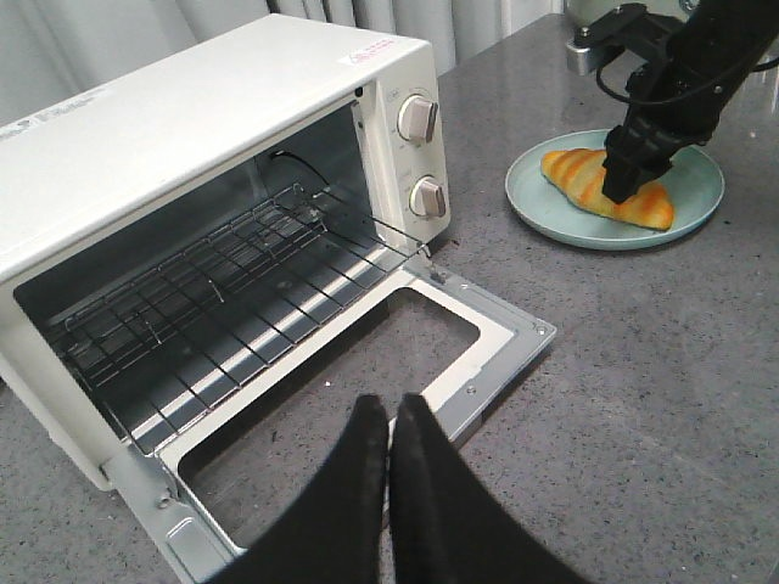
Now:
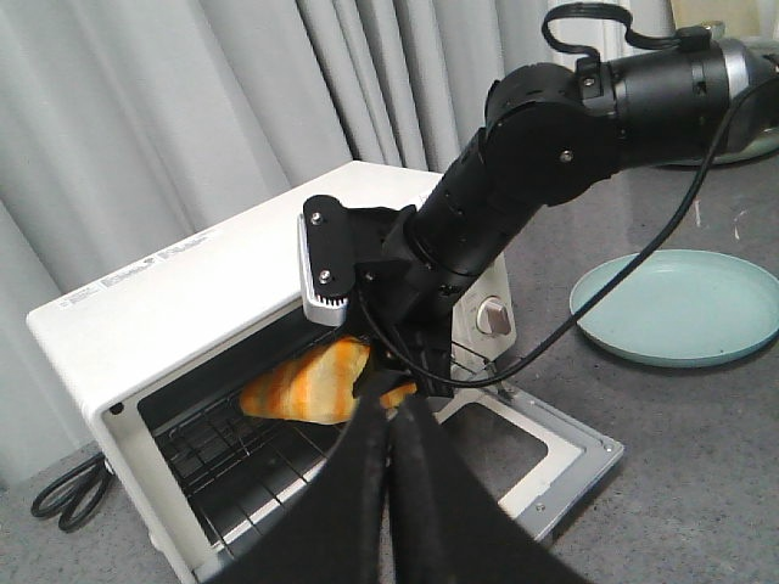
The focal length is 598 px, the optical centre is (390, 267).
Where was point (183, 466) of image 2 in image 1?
[83, 358]
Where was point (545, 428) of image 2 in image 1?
[477, 312]
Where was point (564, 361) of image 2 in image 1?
[496, 244]
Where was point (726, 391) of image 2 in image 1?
[655, 272]
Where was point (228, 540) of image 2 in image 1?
[137, 435]
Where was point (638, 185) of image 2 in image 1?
[576, 62]
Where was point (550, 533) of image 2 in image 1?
[480, 415]
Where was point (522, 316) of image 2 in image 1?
[456, 198]
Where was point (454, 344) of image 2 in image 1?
[386, 227]
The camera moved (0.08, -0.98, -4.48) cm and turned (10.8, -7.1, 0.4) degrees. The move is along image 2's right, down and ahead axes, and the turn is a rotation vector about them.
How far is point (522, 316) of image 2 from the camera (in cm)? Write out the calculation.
In image 1: (456, 198)
Lens distortion: small
Corrected for the turn = (456, 198) rotated by (-10.8, 7.1, -0.4) degrees = (532, 310)
Disparity in x = 532 - 522 = 10 px
Pixels from centre = 532 - 390 = 142 px
Depth = (focal length × move right - pixels from centre × move ahead) / disparity = (598 × 0.08 - 142 × (-4.48)) / 10 = (47.84 - (-636.16)) / 10 = 684 / 10 = 68.4 cm
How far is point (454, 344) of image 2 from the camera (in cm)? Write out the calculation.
In image 1: (386, 227)
Lens distortion: small
Corrected for the turn = (386, 227) rotated by (-10.8, 7.1, -0.4) degrees = (461, 340)
Disparity in x = 461 - 454 = 7 px, too small to triangulate
Estimated depth ≈ 55.4 cm
